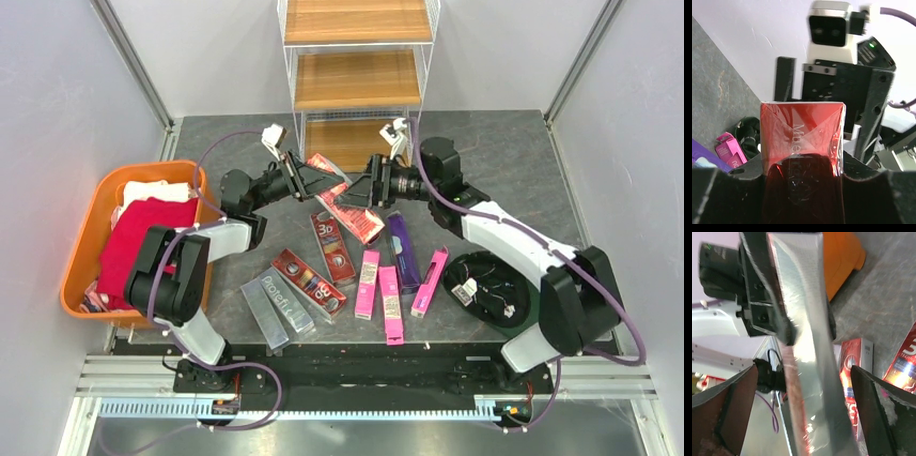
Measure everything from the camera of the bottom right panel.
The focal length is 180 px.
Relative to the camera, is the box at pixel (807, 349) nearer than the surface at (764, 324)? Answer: yep
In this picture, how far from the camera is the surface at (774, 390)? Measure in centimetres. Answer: 55.2
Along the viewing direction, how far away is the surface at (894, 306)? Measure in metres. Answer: 0.374
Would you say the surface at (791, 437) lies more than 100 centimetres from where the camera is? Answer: nope
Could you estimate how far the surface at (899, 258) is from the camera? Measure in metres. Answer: 0.395
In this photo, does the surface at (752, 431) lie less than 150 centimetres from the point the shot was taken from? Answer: yep
